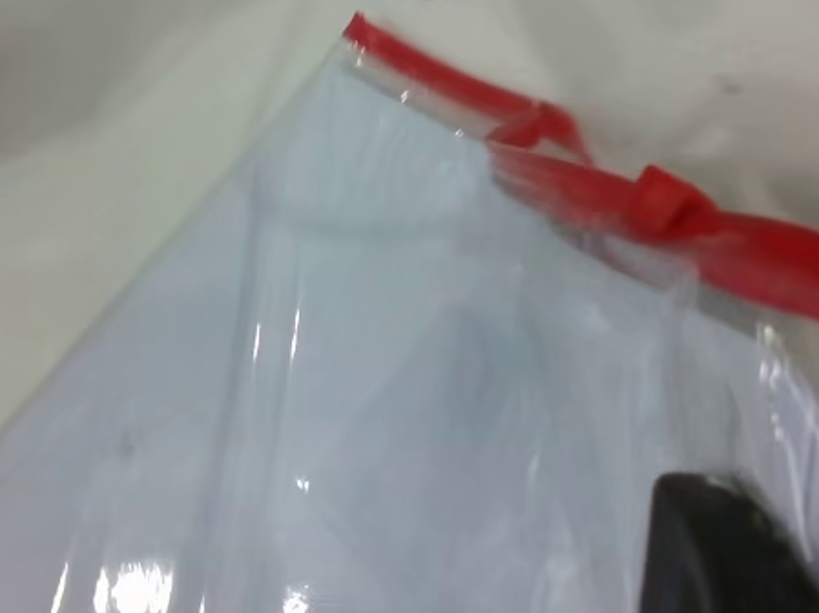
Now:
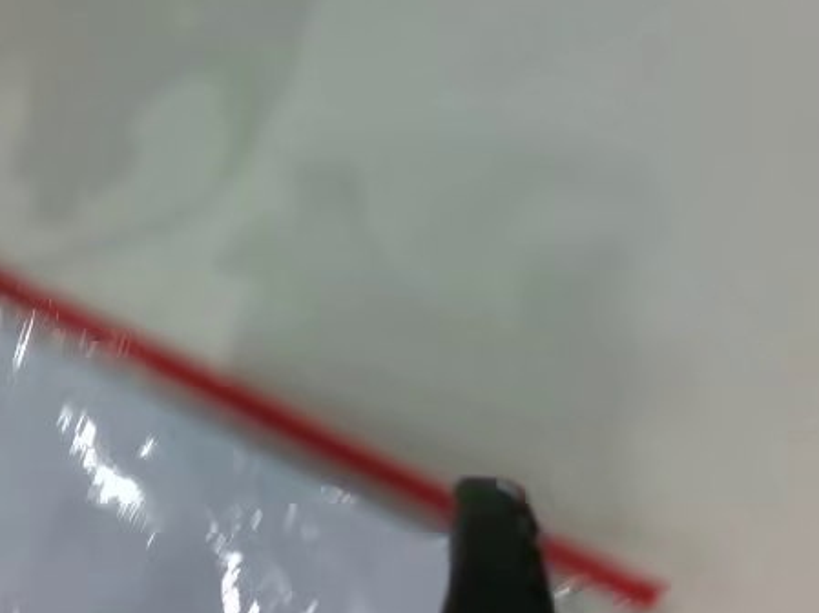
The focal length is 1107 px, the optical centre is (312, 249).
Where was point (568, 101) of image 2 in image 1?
out of view
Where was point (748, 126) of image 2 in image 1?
out of view
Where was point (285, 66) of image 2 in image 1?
out of view
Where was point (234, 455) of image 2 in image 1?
[707, 356]
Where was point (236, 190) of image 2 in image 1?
out of view
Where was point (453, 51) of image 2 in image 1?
out of view
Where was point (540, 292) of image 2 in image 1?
out of view
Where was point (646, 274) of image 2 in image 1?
out of view
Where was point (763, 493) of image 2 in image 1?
out of view
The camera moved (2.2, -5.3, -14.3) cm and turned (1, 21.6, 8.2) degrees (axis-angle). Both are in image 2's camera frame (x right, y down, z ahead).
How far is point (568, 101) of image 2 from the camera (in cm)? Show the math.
Same point in image 1: out of view, so can't triangulate
Depth by eye ≈ 40.8 cm
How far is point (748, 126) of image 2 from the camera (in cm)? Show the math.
Same point in image 1: out of view, so can't triangulate
Depth by eye ≈ 38.3 cm
